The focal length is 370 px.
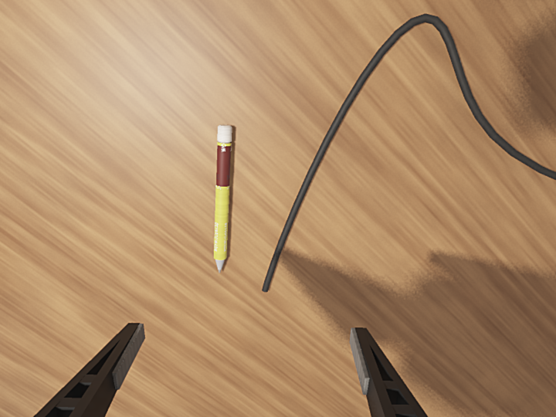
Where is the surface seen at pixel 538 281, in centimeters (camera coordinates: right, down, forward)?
(19.4, 5.4, 27.5)

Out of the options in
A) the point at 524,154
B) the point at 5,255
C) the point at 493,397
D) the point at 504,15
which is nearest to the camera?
the point at 504,15

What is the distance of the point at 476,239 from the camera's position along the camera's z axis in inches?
10.35

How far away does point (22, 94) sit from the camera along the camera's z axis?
22.8 cm

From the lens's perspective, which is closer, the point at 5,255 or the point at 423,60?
the point at 423,60

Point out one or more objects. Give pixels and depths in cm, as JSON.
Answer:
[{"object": "pen", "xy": [222, 193], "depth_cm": 24.1}]

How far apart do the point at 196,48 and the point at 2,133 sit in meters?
0.137

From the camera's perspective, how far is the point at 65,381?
0.305 m

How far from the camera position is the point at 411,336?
29.1cm

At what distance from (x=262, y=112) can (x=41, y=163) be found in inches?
5.88

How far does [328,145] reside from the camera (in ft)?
0.777

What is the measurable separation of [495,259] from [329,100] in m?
0.168

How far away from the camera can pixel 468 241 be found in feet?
0.865

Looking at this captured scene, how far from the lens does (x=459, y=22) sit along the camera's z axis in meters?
0.216

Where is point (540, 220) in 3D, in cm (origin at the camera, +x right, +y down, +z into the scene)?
(18.4, 0.8, 25.8)

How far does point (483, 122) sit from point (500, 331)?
0.169 metres

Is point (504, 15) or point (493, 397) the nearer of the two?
point (504, 15)

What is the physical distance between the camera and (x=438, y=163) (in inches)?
9.61
